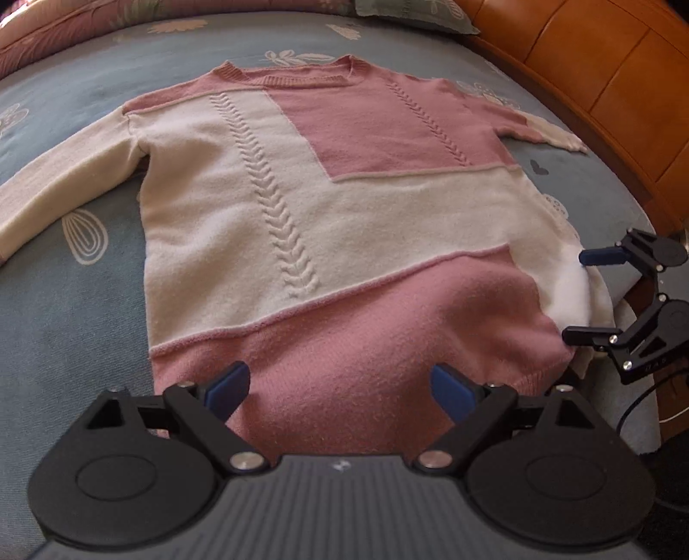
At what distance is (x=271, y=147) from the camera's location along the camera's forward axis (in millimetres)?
266

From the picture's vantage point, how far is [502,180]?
328mm

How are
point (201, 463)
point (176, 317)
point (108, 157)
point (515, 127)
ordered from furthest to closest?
point (515, 127) → point (108, 157) → point (176, 317) → point (201, 463)

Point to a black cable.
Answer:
[632, 406]

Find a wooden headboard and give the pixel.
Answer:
(603, 86)

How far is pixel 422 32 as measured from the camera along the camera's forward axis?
0.76 m

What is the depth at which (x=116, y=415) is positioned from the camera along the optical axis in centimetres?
7.7

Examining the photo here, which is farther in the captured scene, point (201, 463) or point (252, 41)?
point (252, 41)

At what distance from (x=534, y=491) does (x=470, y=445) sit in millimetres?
22

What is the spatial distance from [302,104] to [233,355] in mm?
297

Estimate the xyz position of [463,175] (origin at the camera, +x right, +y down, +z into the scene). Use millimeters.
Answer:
(133, -125, 314)

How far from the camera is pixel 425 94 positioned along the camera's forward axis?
404 millimetres

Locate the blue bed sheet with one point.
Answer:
[64,328]

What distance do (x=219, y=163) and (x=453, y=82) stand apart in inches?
21.06

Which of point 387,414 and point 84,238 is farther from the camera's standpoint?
point 84,238

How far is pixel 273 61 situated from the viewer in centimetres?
39.6

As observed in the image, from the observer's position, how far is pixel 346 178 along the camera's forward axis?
0.844ft

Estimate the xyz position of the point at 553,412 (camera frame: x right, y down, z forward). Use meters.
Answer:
(0.061, 0.035, 0.072)

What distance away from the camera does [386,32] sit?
644mm

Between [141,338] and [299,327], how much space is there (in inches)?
3.87
